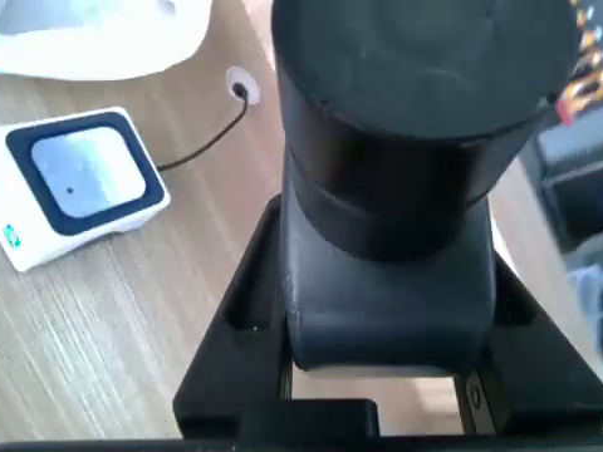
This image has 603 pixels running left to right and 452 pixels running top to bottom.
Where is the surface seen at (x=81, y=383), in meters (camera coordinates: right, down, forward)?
(-0.175, 0.126, 0.337)

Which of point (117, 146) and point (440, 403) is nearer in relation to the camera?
point (117, 146)

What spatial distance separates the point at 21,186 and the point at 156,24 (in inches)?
8.27

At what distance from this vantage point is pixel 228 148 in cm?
50.9

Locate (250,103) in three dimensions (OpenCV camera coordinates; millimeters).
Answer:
(-68, -165, 558)

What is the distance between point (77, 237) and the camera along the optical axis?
0.31 meters

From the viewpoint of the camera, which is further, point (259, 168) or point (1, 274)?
point (259, 168)

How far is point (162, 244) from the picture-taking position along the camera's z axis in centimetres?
41.8

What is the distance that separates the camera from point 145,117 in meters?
0.44

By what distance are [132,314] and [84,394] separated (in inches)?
2.85

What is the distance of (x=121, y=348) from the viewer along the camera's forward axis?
365mm

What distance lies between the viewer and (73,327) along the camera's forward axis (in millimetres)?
345

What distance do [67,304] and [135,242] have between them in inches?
3.11

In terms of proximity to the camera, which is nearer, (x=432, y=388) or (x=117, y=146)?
(x=117, y=146)

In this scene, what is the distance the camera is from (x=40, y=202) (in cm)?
29.6

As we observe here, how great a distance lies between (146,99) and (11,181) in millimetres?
193

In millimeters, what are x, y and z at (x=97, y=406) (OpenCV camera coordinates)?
(-164, 145, 340)

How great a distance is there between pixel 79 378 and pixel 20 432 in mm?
48

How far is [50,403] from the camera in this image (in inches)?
12.61

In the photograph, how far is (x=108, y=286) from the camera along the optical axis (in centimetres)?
37.1

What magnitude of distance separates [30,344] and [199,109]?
0.30 metres
